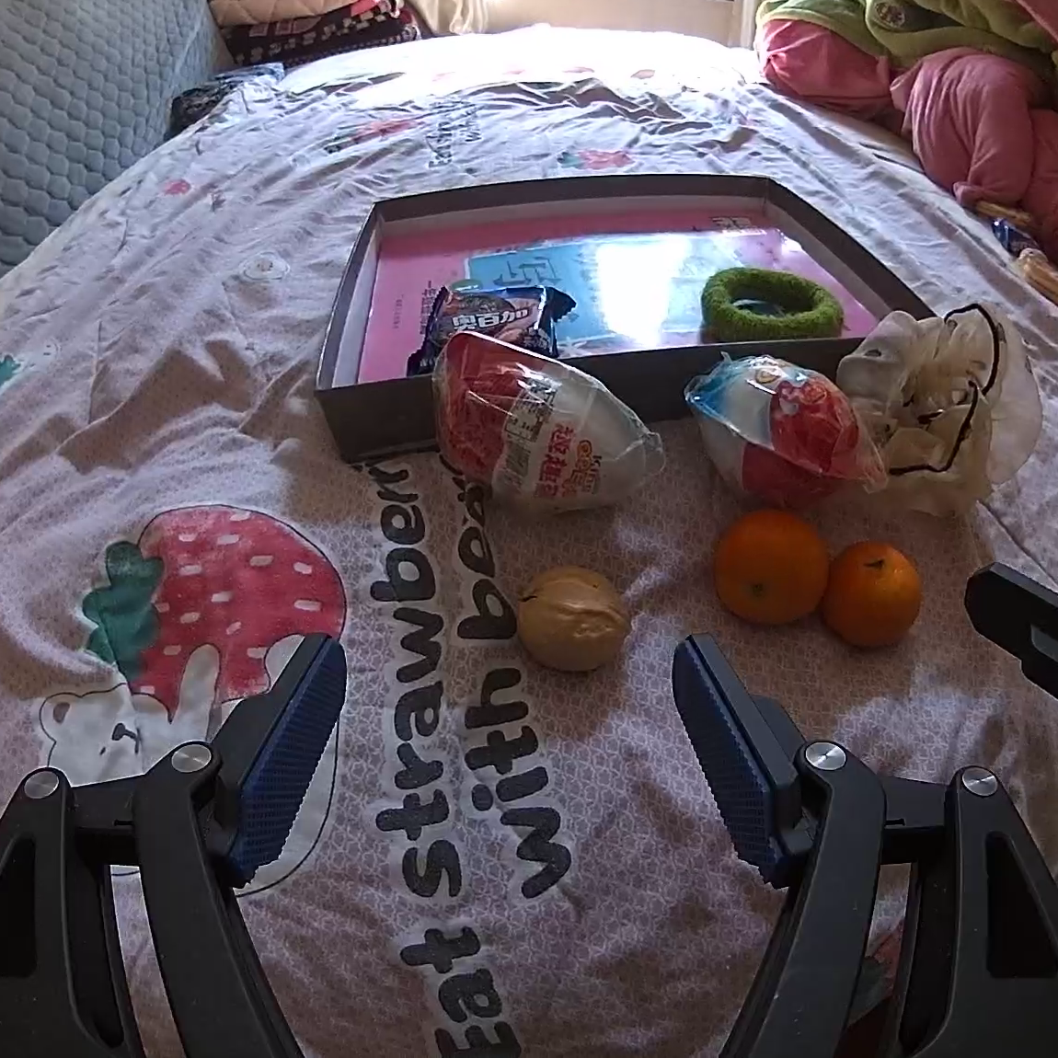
farthest of the red-and-white snack bag at pixel (525,424) and the shallow dark box: shallow dark box
the red-and-white snack bag at pixel (525,424) length (millimetres): 77
grip width for the red-and-white snack bag at pixel (525,424) (millimetres): 46
straight-line distance the shallow dark box at pixel (377,420) to the red-and-white snack bag at pixel (525,424) (millimetres): 80
